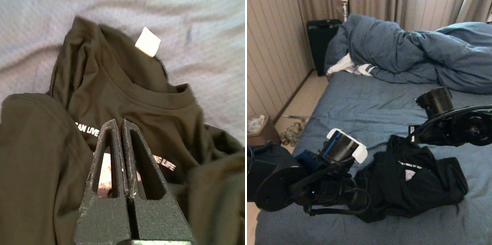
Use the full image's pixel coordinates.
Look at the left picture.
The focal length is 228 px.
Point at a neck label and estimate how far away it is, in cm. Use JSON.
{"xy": [147, 41], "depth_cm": 29.0}
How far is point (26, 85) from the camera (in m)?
0.30
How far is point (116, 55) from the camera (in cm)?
27.4
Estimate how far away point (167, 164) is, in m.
0.27
